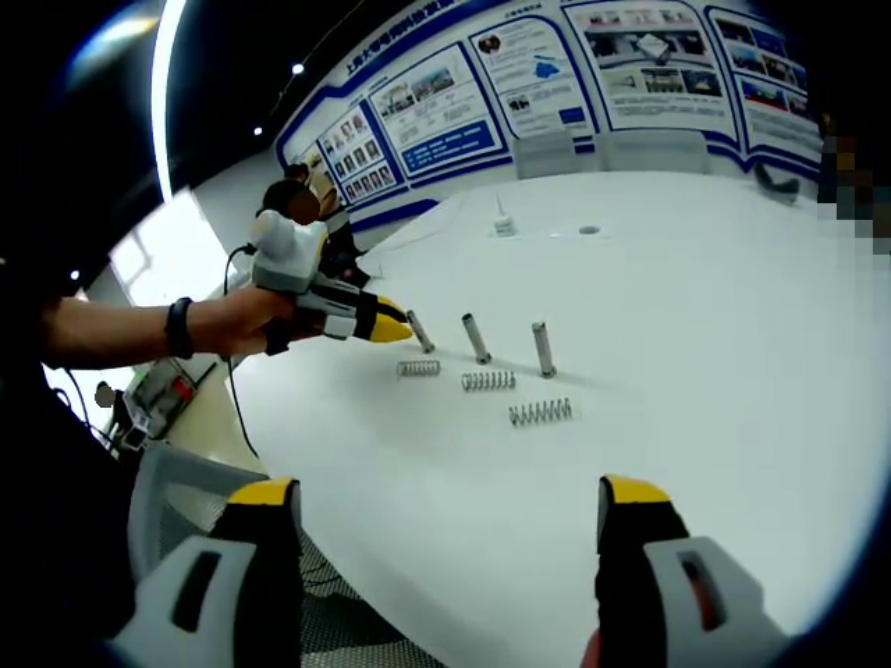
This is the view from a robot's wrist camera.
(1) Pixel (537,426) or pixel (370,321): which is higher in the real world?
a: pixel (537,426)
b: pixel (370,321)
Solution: b: pixel (370,321)
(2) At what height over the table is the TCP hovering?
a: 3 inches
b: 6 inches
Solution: a: 3 inches
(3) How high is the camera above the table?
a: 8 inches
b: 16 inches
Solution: a: 8 inches
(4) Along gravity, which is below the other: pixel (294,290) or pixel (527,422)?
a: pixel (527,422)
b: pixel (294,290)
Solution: a: pixel (527,422)
